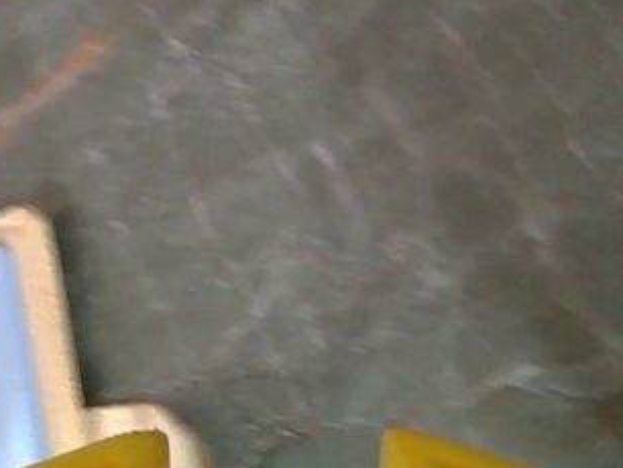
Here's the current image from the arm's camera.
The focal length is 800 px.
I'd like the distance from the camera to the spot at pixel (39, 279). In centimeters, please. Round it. About 15 cm
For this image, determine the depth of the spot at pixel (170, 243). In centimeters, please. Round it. About 15 cm
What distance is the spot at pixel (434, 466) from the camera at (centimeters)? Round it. About 8 cm
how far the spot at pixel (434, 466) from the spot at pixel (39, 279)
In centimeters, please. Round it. About 10 cm
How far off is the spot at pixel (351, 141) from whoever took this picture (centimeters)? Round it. About 13 cm
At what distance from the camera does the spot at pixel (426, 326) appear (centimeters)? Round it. About 12 cm
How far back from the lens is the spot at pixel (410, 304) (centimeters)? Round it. About 12 cm
